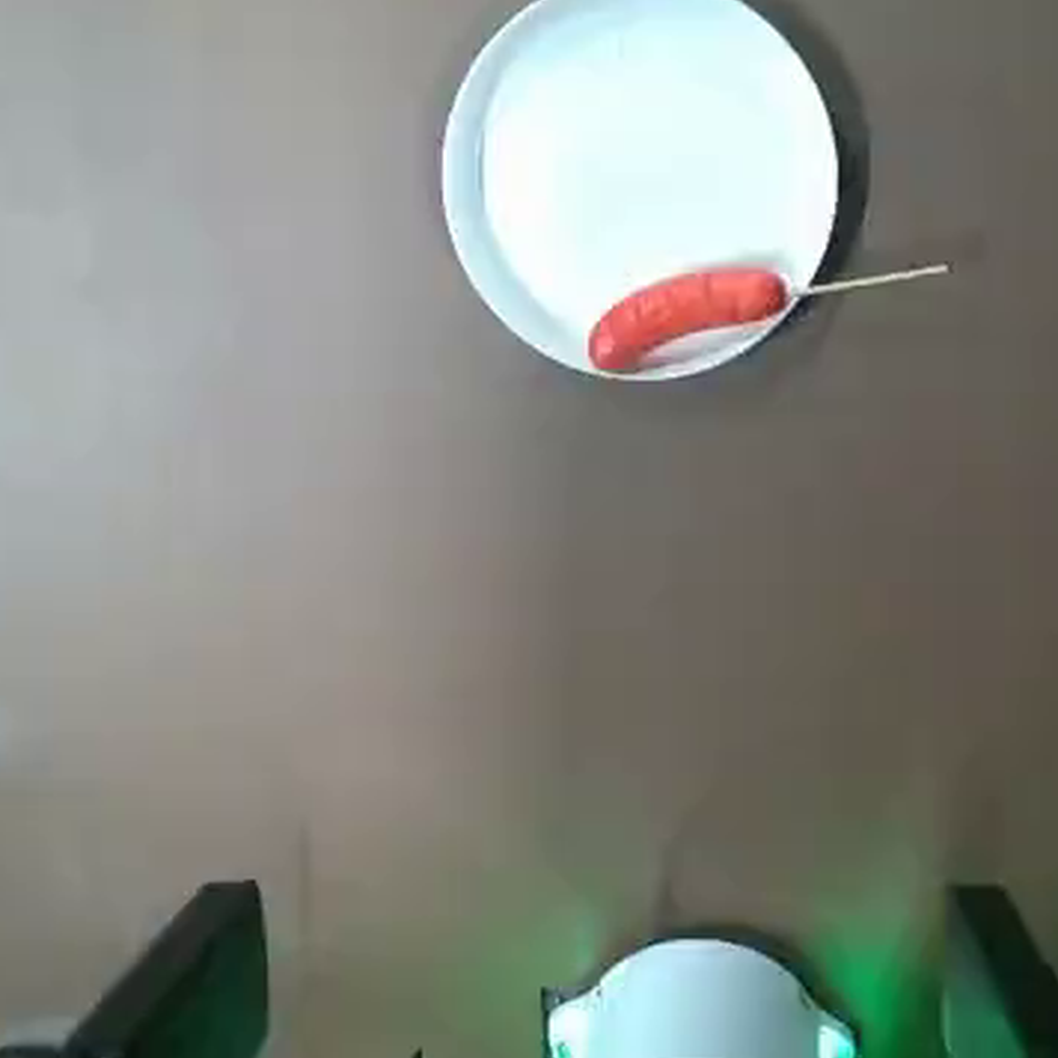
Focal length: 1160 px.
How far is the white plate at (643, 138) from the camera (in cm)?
54.2
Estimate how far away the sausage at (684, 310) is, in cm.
54.8
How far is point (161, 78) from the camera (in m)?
0.546
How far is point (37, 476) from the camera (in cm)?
61.5
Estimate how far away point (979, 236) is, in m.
0.552
